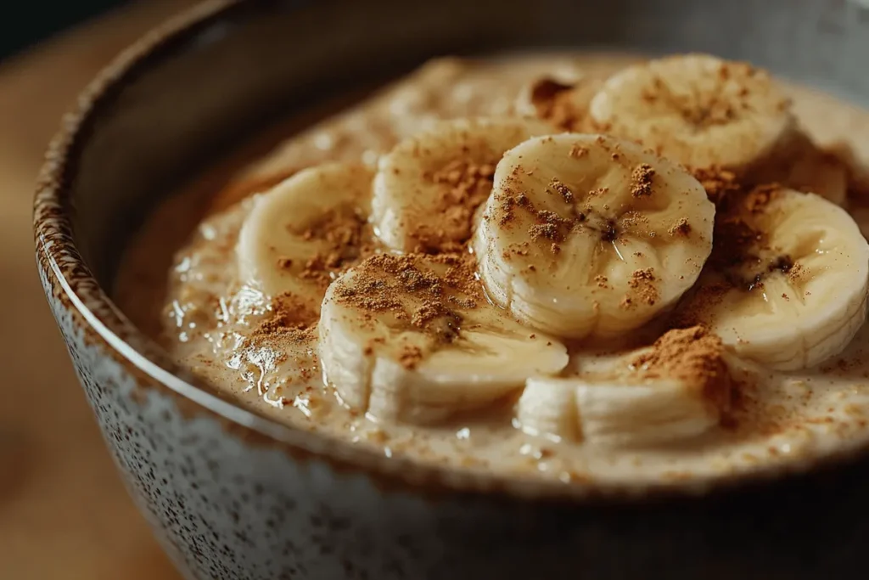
From one end to the other, the banana slice located at column 425, row 340 is roughly three centimetres.
The banana slice located at column 425, row 340 has a depth from the camera of twenty centimetres.
